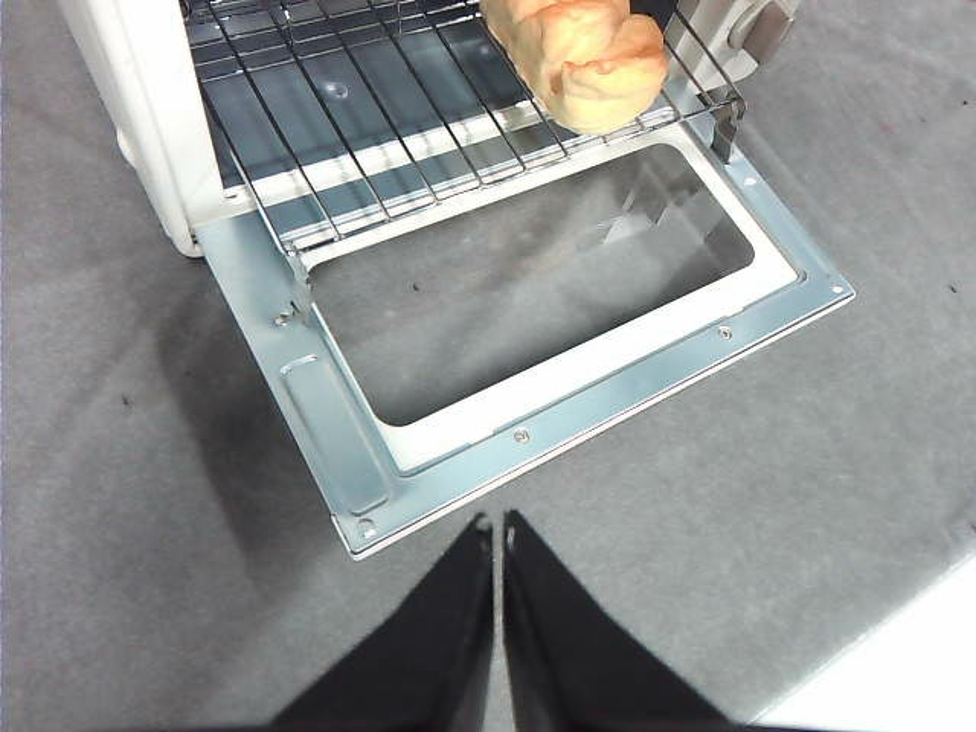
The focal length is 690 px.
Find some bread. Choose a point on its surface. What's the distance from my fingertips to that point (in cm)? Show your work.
Where the fingertips would meet: pixel (499, 506), depth: about 13.3 cm
Bread: pixel (587, 57), depth: about 30.0 cm
Ahead = object depth - fingertip depth = 30.0 - 13.3 = 16.7 cm
Right of the fingertips: about 3.8 cm
Down from the fingertips: about -16.0 cm
Distance = sqrt(ahead^2 + right^2 + down^2) = sqrt(16.7^2 + 3.8^2 + (-16.0)^2) = 23.4 cm
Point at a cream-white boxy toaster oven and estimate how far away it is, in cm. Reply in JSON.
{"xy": [465, 282], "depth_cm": 37.4}
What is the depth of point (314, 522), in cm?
30.6
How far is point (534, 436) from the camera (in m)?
0.300
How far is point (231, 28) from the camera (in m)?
0.376
